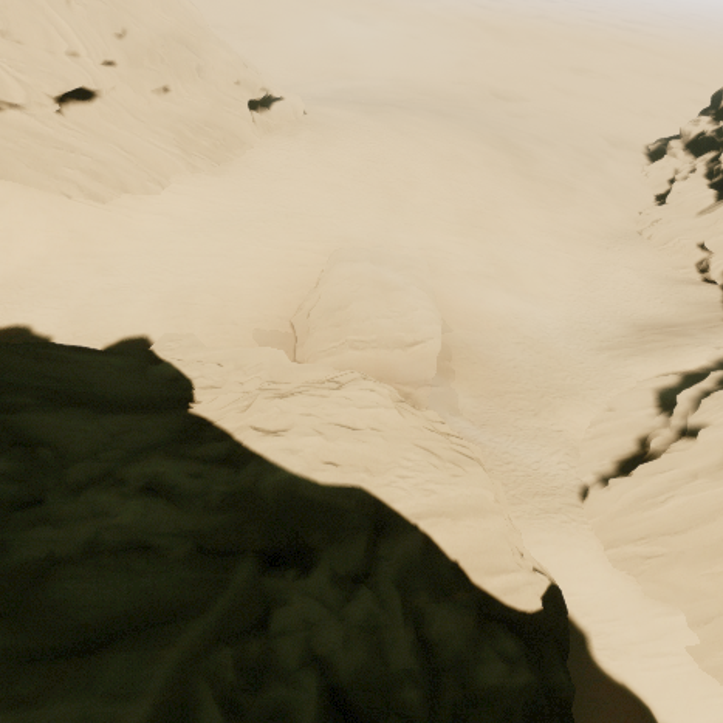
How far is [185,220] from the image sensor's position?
3404cm

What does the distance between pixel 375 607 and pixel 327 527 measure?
2.12 m

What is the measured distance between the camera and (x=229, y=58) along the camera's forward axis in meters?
39.2

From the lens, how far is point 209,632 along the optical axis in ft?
32.0

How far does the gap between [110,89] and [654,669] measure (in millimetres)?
46013

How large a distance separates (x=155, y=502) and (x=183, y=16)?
40220 millimetres

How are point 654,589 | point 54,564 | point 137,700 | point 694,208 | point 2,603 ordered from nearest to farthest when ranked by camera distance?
1. point 137,700
2. point 2,603
3. point 54,564
4. point 654,589
5. point 694,208

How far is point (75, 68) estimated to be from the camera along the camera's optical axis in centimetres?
3176

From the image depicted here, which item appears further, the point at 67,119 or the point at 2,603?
the point at 67,119

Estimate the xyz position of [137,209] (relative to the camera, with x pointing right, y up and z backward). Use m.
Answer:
(-15.42, 10.43, -33.57)

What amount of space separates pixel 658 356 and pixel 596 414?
7170 millimetres

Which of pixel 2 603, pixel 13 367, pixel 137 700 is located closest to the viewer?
pixel 137 700

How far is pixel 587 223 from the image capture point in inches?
1886

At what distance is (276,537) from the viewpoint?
1205cm

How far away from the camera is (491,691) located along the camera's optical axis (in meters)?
11.7

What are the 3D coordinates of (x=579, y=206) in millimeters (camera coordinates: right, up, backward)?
(21870, 15588, -49976)

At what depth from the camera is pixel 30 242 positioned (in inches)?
1202

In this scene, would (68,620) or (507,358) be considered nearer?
(68,620)

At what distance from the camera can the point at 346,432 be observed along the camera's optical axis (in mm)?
13768

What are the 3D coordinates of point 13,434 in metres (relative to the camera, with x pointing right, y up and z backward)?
(-9.41, -1.95, -13.22)

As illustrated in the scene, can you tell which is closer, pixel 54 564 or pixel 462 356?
pixel 54 564

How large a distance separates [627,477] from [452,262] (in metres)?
19.3

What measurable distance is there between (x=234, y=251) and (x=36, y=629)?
26.8 metres
